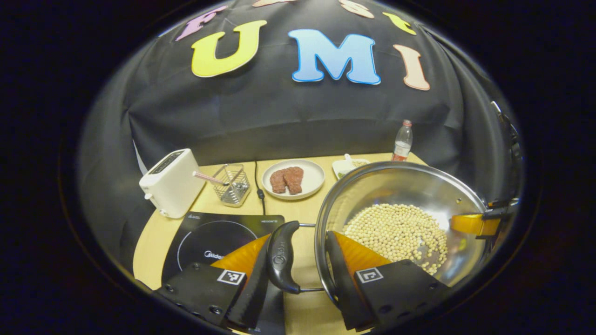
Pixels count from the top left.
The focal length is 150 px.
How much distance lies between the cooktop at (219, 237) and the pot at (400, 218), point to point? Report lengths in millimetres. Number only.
371
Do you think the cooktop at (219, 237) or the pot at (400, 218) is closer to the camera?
pot
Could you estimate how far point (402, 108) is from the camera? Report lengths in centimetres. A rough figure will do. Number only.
52
